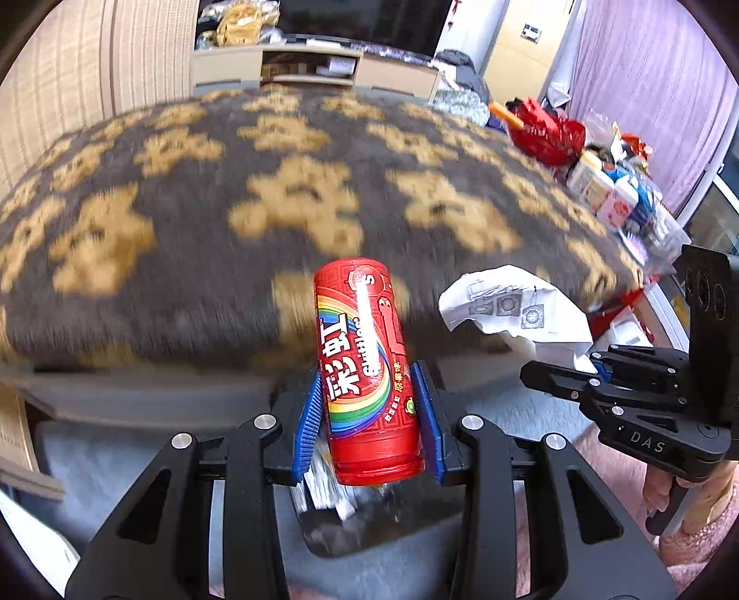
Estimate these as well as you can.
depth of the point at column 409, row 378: 11 centimeters
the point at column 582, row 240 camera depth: 30 centimeters
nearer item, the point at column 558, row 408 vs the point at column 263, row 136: the point at column 263, row 136
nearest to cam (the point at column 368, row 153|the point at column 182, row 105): the point at column 368, row 153
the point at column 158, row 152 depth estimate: 23 centimeters
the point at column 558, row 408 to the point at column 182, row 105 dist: 108 centimeters
